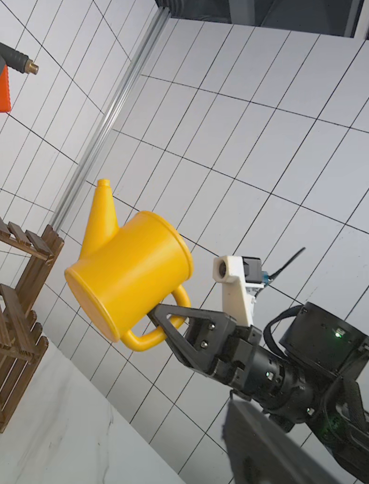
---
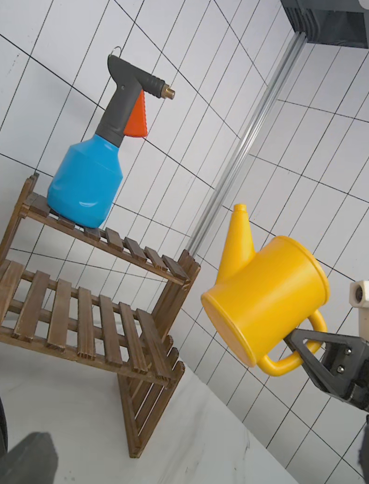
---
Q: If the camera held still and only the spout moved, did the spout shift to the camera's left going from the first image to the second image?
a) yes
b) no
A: b
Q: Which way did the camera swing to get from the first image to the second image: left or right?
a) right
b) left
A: b
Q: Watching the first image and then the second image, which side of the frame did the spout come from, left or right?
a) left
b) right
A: a
